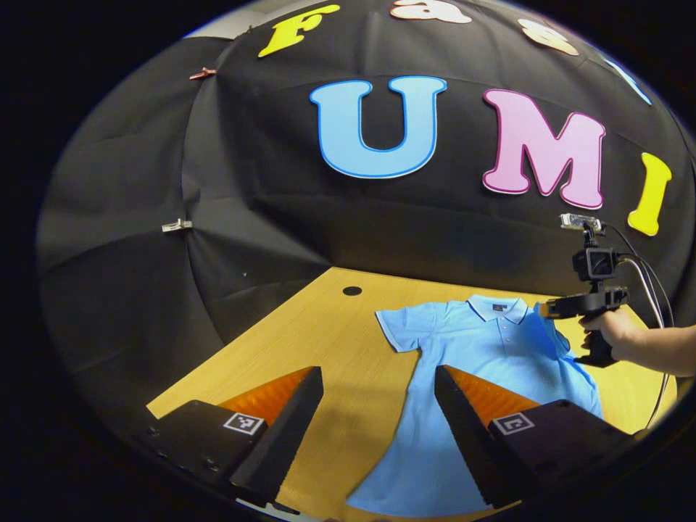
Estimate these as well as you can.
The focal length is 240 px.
Prompt: Camera-to-wooden bench seen at (323, 349) range?
A: 83.1 centimeters
B: 167.5 centimeters
C: 41.3 centimeters
Response: C

Prompt: The spot at pixel (292, 360) is how far from the light blue shirt seen at (489, 362)?
A: 12.6 centimeters
B: 21.1 centimeters
C: 7.6 centimeters
D: 35.4 centimeters
Response: D

Prompt: Report the depth value at the spot at pixel (533, 188).
A: 56.7 centimeters
B: 37.9 centimeters
C: 25.3 centimeters
Response: B

